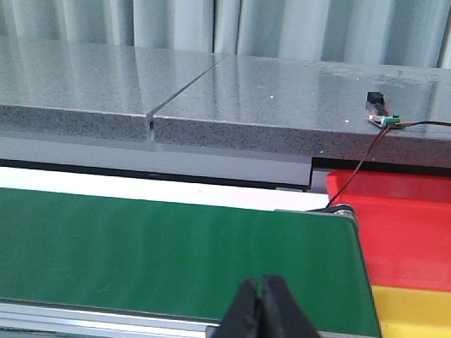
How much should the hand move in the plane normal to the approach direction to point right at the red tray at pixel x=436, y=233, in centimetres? right by 21; down by 15
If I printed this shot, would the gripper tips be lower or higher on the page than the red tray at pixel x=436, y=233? lower
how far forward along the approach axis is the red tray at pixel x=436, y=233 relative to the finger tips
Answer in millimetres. 368
